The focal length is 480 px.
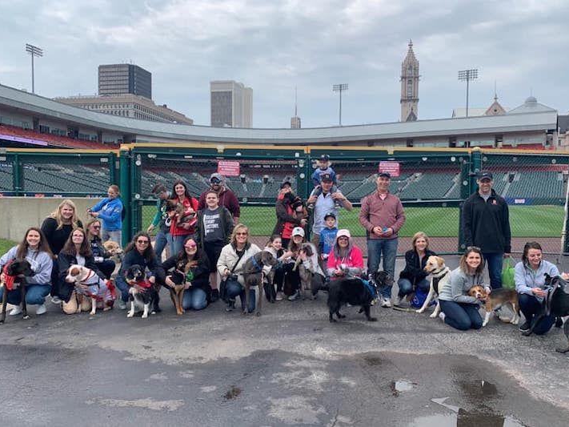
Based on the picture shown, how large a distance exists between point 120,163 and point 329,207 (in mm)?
4620

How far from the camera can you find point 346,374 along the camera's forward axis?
4457mm

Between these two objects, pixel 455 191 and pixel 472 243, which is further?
pixel 455 191

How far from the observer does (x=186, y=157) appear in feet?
31.3

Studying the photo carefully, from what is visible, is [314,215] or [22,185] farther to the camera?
[22,185]

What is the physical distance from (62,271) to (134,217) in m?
3.24

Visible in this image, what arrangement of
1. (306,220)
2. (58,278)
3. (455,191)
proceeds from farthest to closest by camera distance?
1. (455,191)
2. (306,220)
3. (58,278)

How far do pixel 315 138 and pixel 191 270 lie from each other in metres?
55.4

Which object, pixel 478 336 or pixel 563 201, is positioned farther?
pixel 563 201

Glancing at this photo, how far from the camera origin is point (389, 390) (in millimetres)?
4101

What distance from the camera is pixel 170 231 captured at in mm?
7647

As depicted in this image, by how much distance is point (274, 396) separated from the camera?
399 cm

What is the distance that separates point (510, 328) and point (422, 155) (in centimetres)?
484

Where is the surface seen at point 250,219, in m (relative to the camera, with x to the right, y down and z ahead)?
(-0.83, 0.15, 11.60)

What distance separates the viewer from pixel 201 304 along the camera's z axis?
6677 millimetres

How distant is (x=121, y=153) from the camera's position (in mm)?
9649

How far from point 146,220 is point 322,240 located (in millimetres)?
4983

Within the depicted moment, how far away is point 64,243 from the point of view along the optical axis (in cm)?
700

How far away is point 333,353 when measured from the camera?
5.00 m

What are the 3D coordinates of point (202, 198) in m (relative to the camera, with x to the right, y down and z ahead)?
(-1.28, -0.24, 7.52)

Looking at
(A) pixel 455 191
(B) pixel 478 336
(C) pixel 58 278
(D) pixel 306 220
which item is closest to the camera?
(B) pixel 478 336

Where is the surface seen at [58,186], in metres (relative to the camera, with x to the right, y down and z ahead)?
(-5.23, -0.63, 11.27)

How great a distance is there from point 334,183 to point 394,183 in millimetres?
2927
